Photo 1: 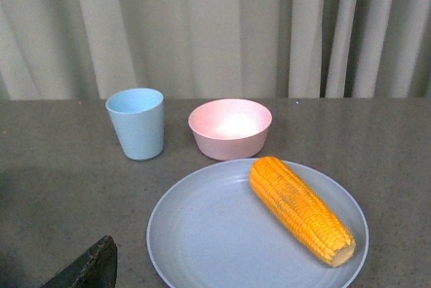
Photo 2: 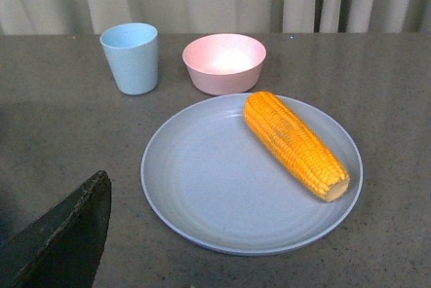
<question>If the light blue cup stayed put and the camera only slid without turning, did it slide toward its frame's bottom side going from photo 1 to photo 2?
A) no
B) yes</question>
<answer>B)</answer>
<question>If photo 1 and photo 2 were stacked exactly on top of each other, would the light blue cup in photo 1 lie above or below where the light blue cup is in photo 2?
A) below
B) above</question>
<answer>A)</answer>
